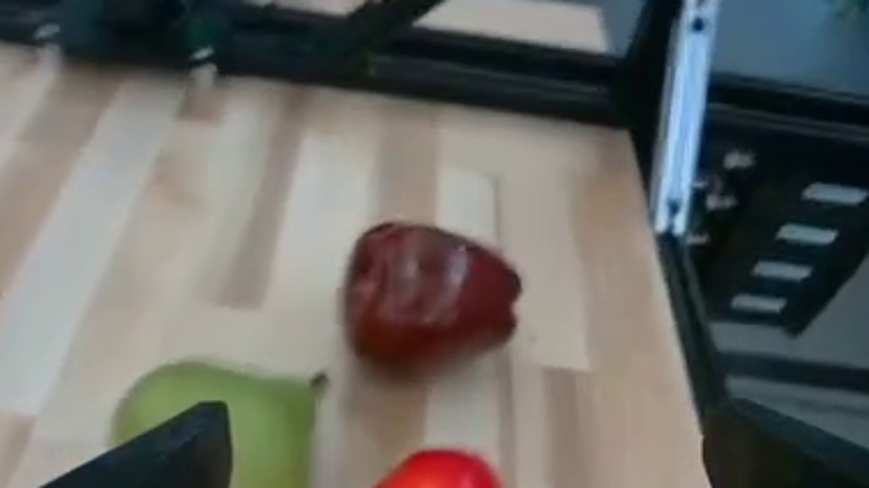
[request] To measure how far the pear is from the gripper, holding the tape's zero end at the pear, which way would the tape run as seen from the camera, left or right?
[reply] right
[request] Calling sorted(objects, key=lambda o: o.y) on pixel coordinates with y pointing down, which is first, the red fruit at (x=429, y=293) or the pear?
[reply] the red fruit
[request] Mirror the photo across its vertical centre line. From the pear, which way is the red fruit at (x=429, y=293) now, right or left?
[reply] left
